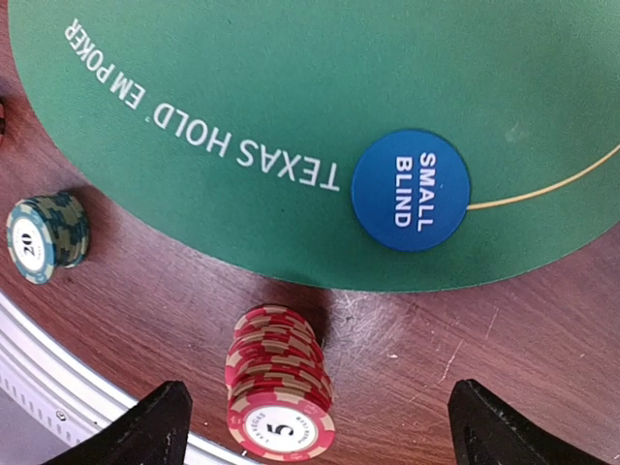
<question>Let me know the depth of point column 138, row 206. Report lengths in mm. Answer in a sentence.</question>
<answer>Point column 138, row 206 is at a depth of 137 mm.</answer>
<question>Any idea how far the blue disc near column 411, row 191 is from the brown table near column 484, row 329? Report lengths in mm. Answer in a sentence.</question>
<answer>The distance from the blue disc near column 411, row 191 to the brown table near column 484, row 329 is 83 mm.</answer>
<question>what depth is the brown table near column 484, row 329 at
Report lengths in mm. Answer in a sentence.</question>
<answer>The estimated depth of the brown table near column 484, row 329 from the camera is 144 mm.</answer>
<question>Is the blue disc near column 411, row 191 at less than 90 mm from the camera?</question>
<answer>No</answer>
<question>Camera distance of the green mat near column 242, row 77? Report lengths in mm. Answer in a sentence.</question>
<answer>From where the picture was taken, the green mat near column 242, row 77 is about 121 mm away.</answer>
